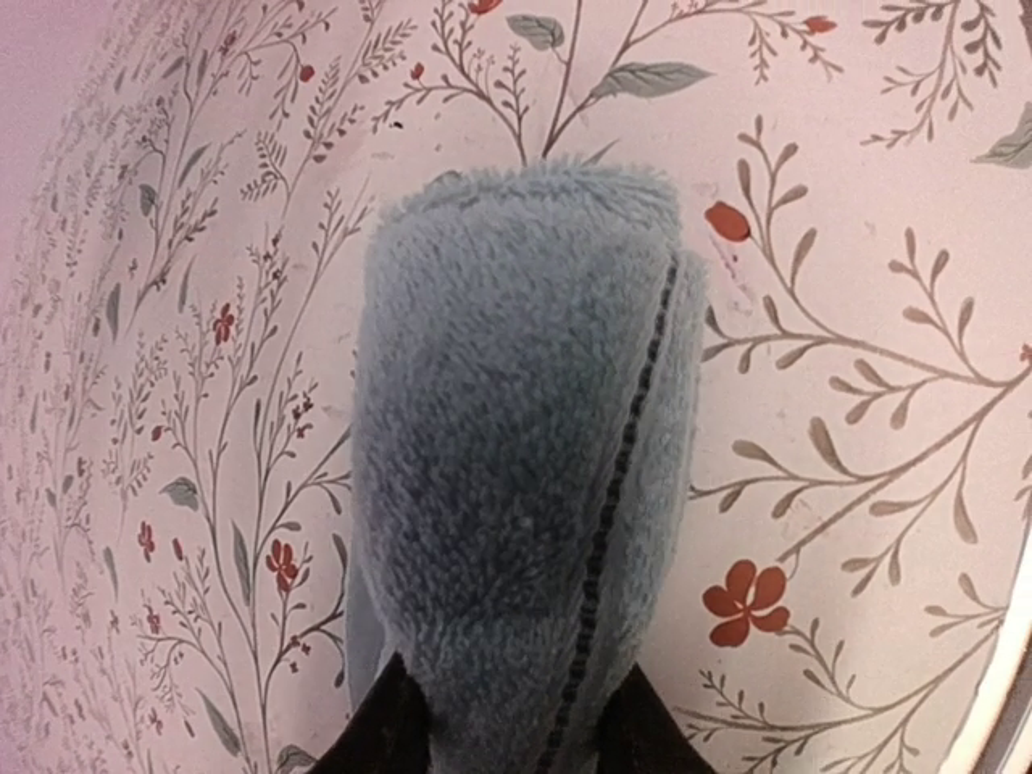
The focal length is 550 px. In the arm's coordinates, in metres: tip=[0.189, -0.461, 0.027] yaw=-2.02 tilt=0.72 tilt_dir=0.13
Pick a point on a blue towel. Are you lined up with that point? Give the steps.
Blue towel: pixel (532, 331)
Where the gripper would land if it went straight down: (557, 624)
Gap right in the picture ≈ 0.018 m (measured parallel to the ground, though from here the point appears left of the landing spot)
Gap up in the picture ≈ 0.053 m
Picture right, in the arm's axes = (cos(yaw), sin(yaw)) = (cos(-2.02), sin(-2.02)) = (-0.434, -0.901)
Picture up, in the arm's axes = (-sin(yaw), cos(yaw)) = (0.901, -0.434)
Move = gap right × picture right + gap up × picture up = 0.018 × (-0.434, -0.901) + 0.053 × (0.901, -0.434) = (0.040, -0.039) m
New position = tip + move = (0.189, -0.461) + (0.040, -0.039) = (0.229, -0.500) m
Distance to move = √(0.040² + (-0.039)²) = 0.056 m
Lined up (within 0.02 m)? 0.056 ≥ 0.02, so no
